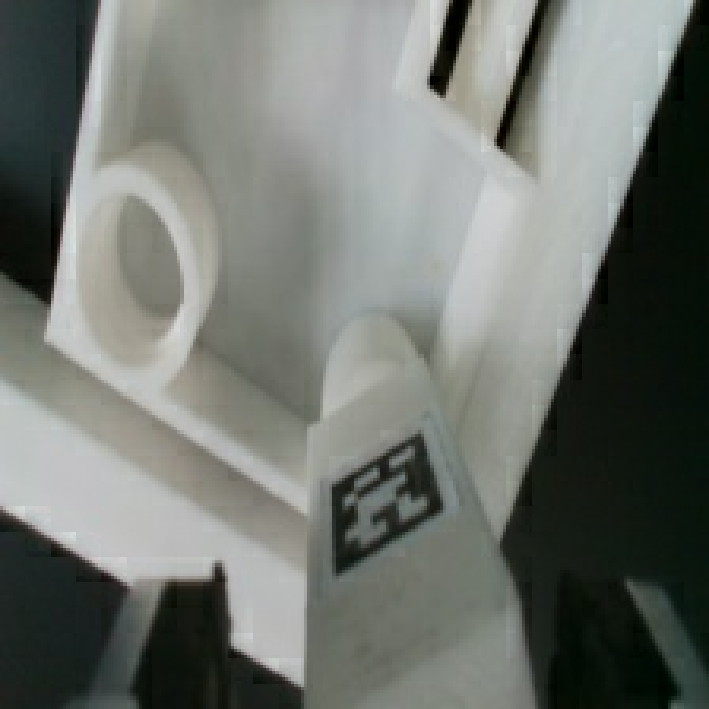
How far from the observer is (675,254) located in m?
0.160

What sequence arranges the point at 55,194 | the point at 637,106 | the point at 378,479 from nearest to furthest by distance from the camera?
the point at 378,479 < the point at 637,106 < the point at 55,194

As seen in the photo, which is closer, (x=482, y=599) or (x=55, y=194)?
(x=482, y=599)

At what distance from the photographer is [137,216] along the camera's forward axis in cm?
14.3

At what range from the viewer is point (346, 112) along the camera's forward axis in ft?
0.466

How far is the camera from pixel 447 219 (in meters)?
0.151

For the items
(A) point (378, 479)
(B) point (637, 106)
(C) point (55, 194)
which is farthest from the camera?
(C) point (55, 194)

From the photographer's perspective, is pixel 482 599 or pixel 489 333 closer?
pixel 482 599

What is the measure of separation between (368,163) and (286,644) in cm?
8.2

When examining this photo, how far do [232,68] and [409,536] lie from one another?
91 millimetres

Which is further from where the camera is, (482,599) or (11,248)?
(11,248)

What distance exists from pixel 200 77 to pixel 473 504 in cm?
9.9

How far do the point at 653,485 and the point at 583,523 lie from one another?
0.025 metres

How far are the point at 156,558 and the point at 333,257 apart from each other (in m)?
0.069

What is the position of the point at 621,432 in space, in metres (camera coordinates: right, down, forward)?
(0.090, 0.016, 0.172)

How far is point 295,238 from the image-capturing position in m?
0.148

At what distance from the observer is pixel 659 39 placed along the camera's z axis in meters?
0.119

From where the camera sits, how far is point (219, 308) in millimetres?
151

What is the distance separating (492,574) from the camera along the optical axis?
0.074m

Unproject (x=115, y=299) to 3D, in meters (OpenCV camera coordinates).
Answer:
(-0.067, -0.008, 0.137)

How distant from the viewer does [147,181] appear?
0.389ft

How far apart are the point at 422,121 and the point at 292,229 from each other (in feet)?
0.137

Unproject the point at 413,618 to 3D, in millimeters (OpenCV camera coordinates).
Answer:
(8, 23, 76)
